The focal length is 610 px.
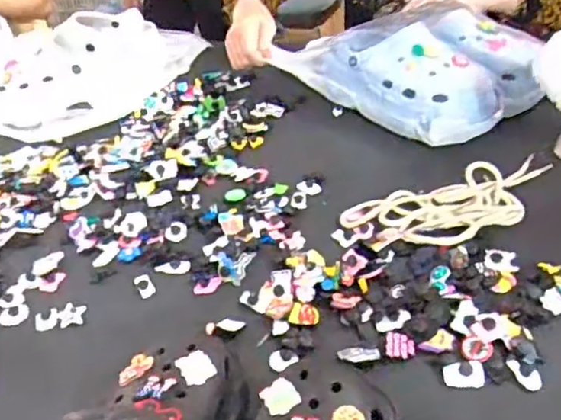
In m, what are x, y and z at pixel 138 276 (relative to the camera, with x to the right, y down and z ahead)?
(-0.147, 0.069, 0.637)

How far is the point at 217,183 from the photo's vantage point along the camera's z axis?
75.7cm

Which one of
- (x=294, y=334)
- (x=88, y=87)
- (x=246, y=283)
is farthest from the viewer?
(x=88, y=87)

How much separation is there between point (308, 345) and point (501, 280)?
0.631 feet

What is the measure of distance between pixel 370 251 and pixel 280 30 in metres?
0.543

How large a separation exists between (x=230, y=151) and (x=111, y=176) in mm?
156

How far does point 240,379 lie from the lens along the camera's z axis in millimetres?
476

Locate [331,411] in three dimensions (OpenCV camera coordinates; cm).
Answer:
(3.4, 13.2, 39.8)

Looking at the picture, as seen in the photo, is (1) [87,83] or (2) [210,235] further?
(1) [87,83]

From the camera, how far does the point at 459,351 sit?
50.4cm

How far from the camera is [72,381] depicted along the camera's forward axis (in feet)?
1.822

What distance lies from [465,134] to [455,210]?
116mm

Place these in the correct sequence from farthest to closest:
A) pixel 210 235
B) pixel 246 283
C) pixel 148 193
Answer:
pixel 148 193 → pixel 210 235 → pixel 246 283

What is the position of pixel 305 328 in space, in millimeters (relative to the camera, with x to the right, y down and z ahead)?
(23, 107, 547)

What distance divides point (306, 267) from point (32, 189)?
1.304 feet

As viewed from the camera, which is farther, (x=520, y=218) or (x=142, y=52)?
(x=142, y=52)

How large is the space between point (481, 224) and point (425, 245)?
0.063 meters

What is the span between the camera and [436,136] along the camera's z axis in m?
0.712

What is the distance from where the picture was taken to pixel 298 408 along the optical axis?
1.314 feet

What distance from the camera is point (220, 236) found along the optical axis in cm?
66.0

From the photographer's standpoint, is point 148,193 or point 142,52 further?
point 142,52

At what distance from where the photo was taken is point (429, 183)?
705 millimetres

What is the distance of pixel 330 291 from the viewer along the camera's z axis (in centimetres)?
57.6
